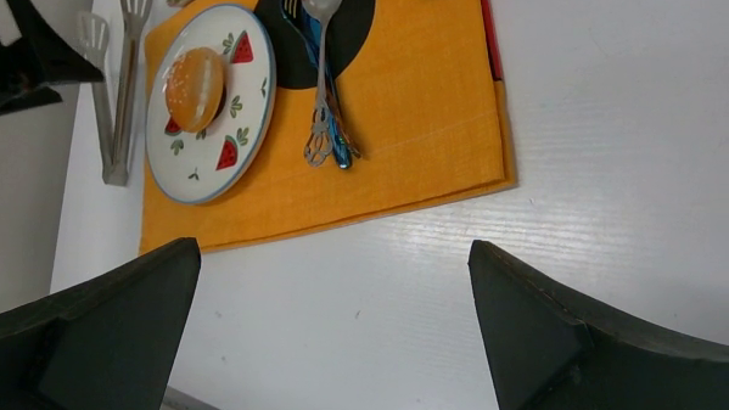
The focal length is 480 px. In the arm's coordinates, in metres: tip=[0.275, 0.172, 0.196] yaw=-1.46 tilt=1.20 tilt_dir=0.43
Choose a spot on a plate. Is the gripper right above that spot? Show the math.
Plate: at (197, 166)
Going straight down, the gripper lands at: (531, 271)
Offset right in the image ≈ -0.319 m
Offset up in the image ≈ 0.112 m
Image right, in the arm's axes = (cos(yaw), sin(yaw)) = (cos(-1.46), sin(-1.46)) = (0.111, -0.994)
Image up, in the arm's axes = (-sin(yaw), cos(yaw)) = (0.994, 0.111)
Move = offset right × image right + offset up × image up = -0.319 × (0.111, -0.994) + 0.112 × (0.994, 0.111) = (0.076, 0.330) m
Target = tip + move = (0.275, 0.172) + (0.076, 0.330) = (0.351, 0.502) m
Distance to move = √(0.076² + 0.330²) = 0.339 m
Lined up (within 0.02 m)? 0.339 ≥ 0.02, so no
